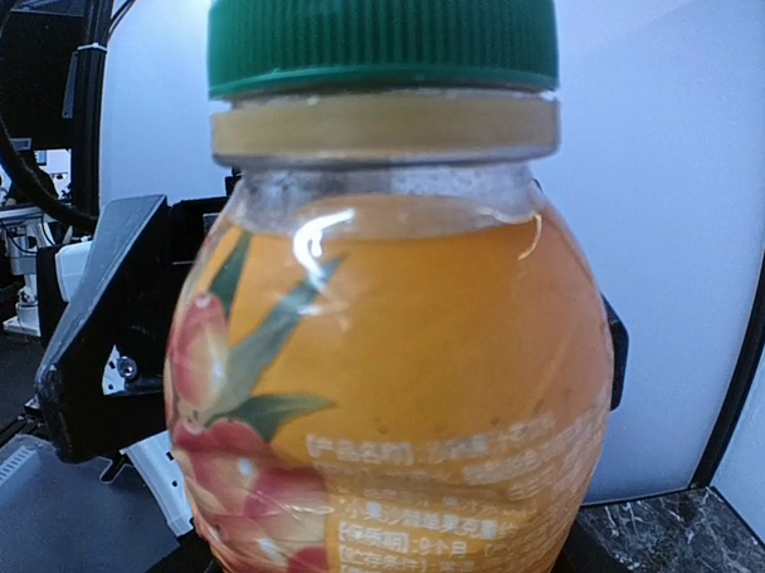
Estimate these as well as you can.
For a straight-on approach to the dark green cap near x=286, y=30, what lateral and vertical repositioning does the gripper need first? (in cm) Answer in a sentence.
To point right at the dark green cap near x=286, y=30, I need to shift 1.3 cm left and 9.4 cm up.
Please say distance from gripper finger tip until the orange bottle near x=390, y=368. (in cm) Answer in a sentence.
Measured at the fingertips, my distance to the orange bottle near x=390, y=368 is 6.3 cm.
Can you tell how far the dark green cap near x=286, y=30 is from the camera? (in cm) Answer in a sentence.
The estimated depth of the dark green cap near x=286, y=30 from the camera is 4.5 cm.
